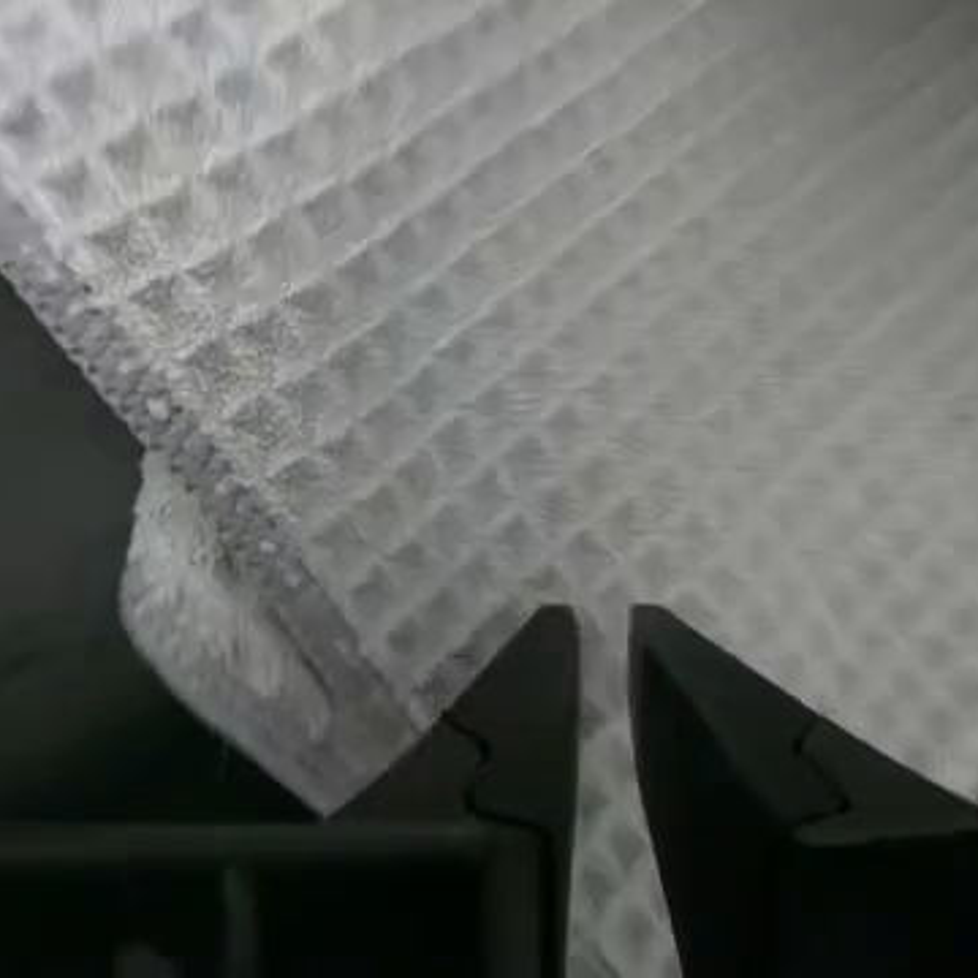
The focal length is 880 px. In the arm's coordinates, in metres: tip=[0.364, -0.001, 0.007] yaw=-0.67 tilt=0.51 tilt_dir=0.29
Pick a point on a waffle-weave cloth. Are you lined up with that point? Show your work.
Waffle-weave cloth: pixel (740, 354)
Going straight down, the gripper lands at: (599, 647)
Error right in the image ≈ 0.023 m
Error up in the image ≈ 0.040 m
Image right, in the arm's axes = (cos(yaw), sin(yaw)) = (cos(-0.67), sin(-0.67)) = (0.784, -0.621)
Image up, in the arm's axes = (-sin(yaw), cos(yaw)) = (0.621, 0.784)
Move = error right × image right + error up × image up = 0.023 × (0.784, -0.621) + 0.040 × (0.621, 0.784) = (0.043, 0.017) m
New position = tip + move = (0.364, -0.001) + (0.043, 0.017) = (0.407, 0.016) m
Distance to move = √(0.043² + 0.017²) = 0.046 m
Lined up (within 0.02 m)? 0.046 ≥ 0.02, so no
